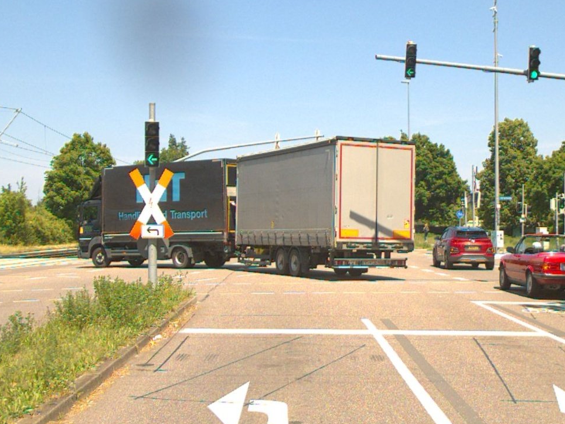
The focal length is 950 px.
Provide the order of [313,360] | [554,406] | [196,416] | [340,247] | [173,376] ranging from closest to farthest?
[196,416] < [554,406] < [173,376] < [313,360] < [340,247]

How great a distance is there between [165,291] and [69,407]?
28.9ft

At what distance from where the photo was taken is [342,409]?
7.87 metres

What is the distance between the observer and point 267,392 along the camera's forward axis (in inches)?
339

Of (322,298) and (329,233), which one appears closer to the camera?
(322,298)

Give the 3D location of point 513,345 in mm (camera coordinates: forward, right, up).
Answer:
(12076, 2987, -1635)

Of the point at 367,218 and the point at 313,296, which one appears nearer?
the point at 313,296

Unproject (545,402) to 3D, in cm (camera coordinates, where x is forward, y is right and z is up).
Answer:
(820, 231, -160)

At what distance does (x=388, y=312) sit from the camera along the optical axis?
16.3 m

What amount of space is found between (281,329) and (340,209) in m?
12.0

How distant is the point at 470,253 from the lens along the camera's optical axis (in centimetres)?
3448

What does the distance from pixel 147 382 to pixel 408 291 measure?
12978mm

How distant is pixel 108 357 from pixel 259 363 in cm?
162

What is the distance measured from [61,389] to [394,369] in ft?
12.1

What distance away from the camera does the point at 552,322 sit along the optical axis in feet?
48.9

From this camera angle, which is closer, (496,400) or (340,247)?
(496,400)

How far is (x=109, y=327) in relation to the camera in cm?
1200

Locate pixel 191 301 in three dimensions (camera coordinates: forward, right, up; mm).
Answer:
(17039, -1621, -1531)

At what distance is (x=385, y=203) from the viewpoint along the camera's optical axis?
26.0 m

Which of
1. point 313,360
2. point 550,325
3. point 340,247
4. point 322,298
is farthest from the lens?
point 340,247

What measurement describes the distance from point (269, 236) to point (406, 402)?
21696mm

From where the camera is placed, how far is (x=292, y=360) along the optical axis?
34.7 feet

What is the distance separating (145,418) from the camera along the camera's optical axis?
7466 millimetres
